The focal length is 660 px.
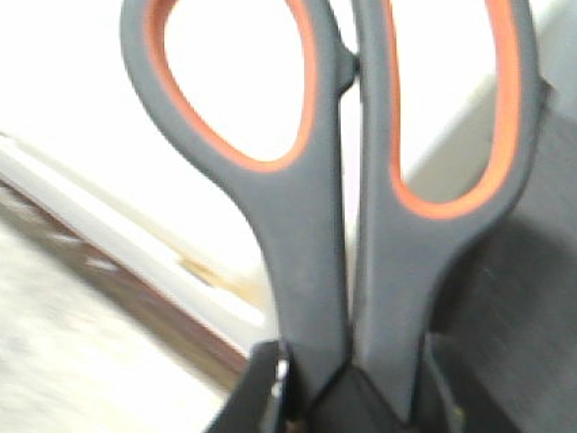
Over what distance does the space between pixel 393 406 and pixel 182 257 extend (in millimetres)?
152

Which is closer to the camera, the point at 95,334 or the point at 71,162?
the point at 71,162

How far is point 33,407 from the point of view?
0.334 metres

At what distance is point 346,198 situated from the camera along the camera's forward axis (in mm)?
134

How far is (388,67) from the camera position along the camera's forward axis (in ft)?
0.423

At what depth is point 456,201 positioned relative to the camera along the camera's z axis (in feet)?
0.422

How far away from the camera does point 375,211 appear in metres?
0.126

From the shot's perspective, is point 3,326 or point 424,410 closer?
point 424,410

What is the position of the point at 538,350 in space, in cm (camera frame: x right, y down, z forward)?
(19.4, 10.5, 50.7)

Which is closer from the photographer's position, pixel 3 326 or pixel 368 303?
pixel 368 303

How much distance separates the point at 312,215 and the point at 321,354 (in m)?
0.026

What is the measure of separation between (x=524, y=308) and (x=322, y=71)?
0.456 m

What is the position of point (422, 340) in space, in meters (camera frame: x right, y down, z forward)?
(0.022, 0.020, 0.109)

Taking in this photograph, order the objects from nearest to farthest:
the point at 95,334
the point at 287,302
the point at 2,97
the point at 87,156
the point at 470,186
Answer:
the point at 287,302
the point at 87,156
the point at 2,97
the point at 470,186
the point at 95,334

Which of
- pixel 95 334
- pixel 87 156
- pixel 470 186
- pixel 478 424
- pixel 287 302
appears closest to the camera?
pixel 478 424

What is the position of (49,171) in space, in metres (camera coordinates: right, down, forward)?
(-0.095, -0.018, 0.275)

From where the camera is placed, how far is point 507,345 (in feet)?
1.672

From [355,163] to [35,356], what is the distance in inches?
10.71

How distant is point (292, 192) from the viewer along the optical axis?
0.127 meters

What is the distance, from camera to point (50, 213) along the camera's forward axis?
0.991ft

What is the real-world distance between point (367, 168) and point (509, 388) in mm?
412

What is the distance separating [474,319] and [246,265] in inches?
13.31

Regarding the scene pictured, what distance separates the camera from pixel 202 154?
4.98 inches
